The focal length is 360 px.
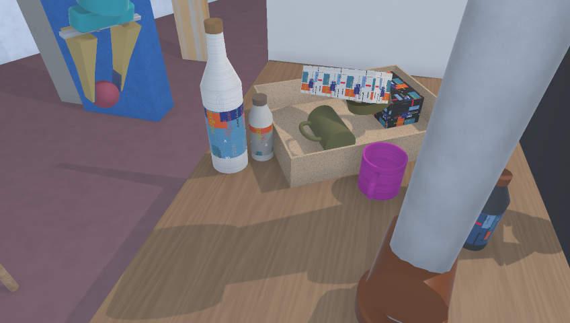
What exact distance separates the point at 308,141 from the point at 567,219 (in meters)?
0.622

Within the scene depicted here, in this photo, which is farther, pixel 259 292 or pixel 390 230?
pixel 259 292

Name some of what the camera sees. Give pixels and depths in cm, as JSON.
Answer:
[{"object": "bottle", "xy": [223, 104], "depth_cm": 65.4}, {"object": "mug", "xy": [381, 175], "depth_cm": 66.1}, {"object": "box", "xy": [347, 83], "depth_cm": 77.2}]

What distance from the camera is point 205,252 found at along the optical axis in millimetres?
606

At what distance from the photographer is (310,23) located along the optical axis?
1.109 metres

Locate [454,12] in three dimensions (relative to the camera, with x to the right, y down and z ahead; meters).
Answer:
(0.464, -0.407, 0.992)

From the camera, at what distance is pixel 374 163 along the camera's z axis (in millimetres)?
744

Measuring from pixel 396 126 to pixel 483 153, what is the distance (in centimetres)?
60.9

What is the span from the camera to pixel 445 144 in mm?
305

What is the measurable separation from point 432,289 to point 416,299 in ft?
0.101

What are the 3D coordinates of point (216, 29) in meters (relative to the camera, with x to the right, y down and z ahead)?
(-0.111, -0.214, 0.592)

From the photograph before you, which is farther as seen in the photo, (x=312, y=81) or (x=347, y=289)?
(x=312, y=81)

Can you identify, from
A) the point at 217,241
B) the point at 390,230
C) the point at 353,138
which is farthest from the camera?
the point at 353,138

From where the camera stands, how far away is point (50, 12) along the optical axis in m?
1.781

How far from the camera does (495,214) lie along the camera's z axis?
21.69 inches

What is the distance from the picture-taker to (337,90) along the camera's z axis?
2.599 feet

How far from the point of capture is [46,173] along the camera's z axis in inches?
67.70

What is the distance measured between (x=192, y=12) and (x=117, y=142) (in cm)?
108.8
